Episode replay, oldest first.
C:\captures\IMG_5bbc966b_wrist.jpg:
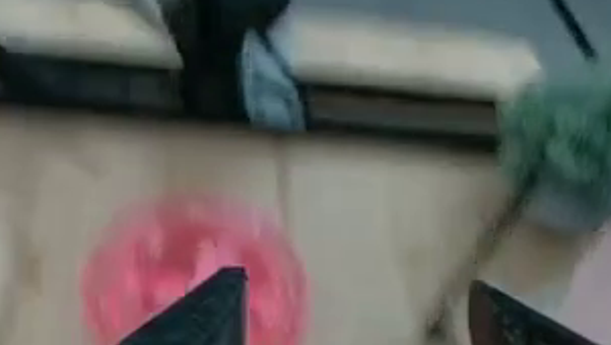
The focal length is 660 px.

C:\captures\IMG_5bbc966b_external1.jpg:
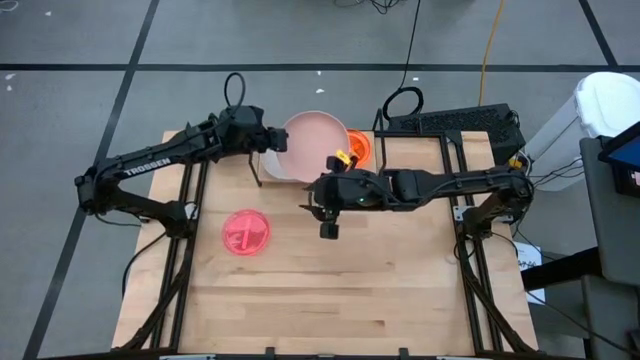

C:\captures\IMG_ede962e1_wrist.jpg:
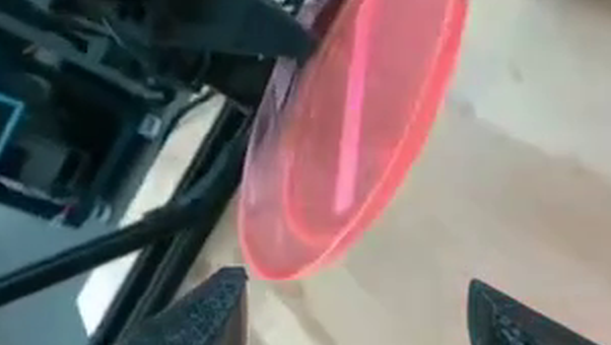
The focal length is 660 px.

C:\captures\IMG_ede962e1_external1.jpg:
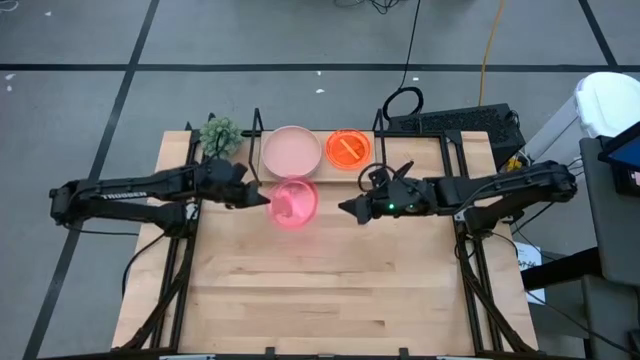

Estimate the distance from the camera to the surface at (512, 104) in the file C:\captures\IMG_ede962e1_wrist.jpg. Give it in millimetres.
438 mm
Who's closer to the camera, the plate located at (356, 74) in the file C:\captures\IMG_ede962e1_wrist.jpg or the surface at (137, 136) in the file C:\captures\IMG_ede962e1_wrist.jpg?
The plate located at (356, 74) in the file C:\captures\IMG_ede962e1_wrist.jpg
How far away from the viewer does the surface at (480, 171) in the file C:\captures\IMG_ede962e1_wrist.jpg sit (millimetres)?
438 mm
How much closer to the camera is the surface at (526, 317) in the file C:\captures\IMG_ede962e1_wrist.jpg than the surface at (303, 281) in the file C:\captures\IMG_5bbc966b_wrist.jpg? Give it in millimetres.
398 mm
